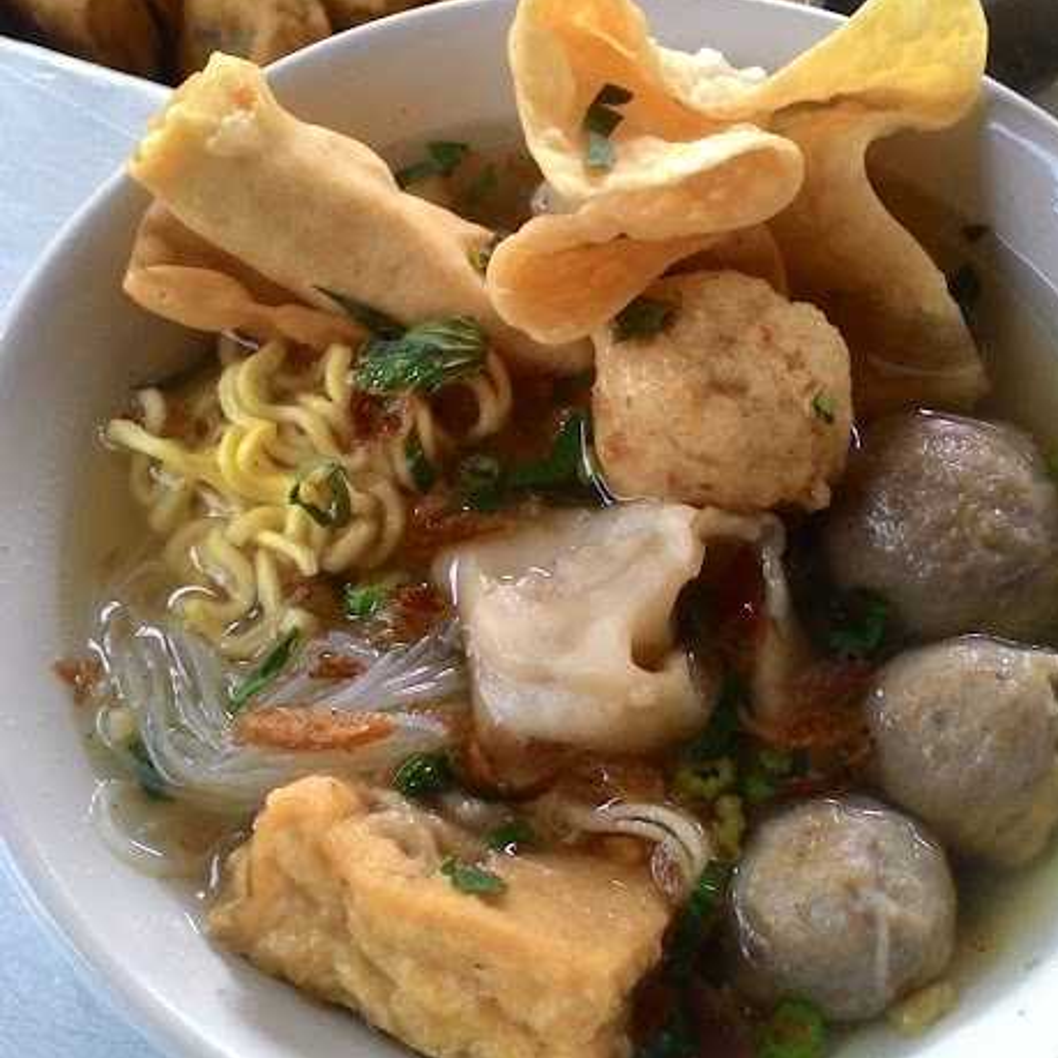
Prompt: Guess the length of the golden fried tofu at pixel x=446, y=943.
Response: 5.7 centimetres

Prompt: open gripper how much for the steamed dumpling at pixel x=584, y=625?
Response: 4.8 centimetres

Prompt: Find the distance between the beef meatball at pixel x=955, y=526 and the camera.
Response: 38.8 centimetres

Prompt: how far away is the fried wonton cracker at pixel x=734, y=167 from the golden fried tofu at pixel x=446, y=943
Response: 11.3 centimetres

